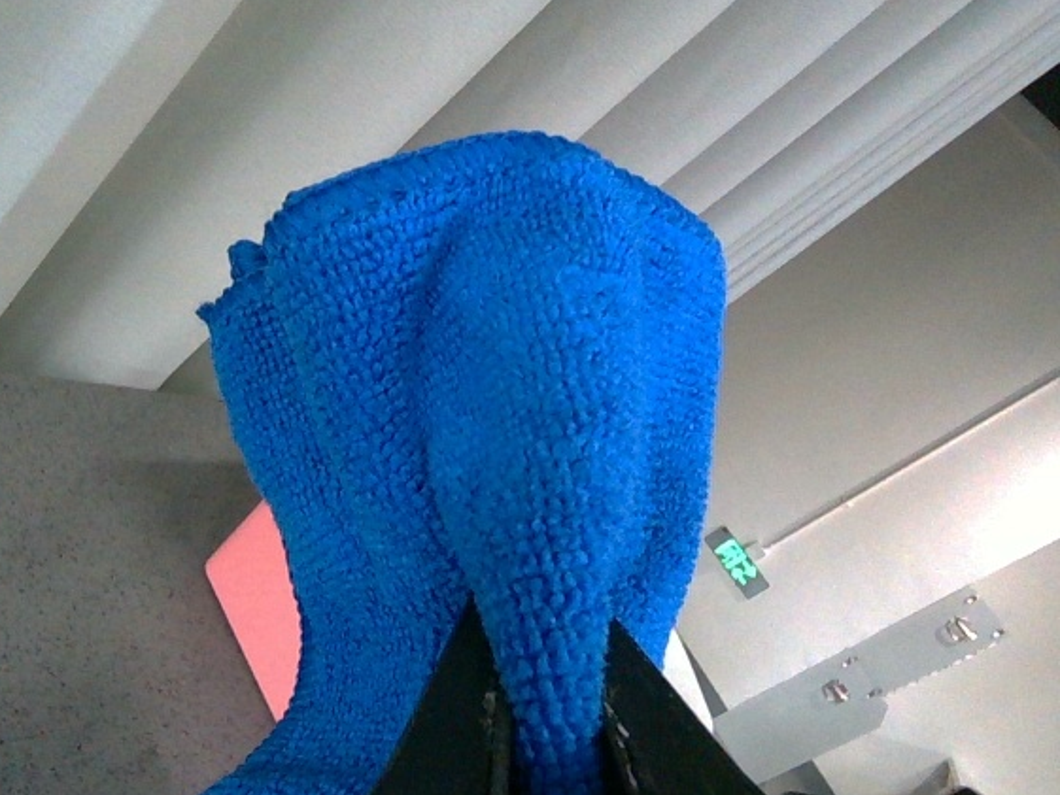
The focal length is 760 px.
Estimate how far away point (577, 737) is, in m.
0.072
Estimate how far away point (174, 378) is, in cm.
65.2
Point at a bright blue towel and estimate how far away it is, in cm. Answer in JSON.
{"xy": [465, 335], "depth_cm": 9.8}
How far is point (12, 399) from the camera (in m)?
0.498
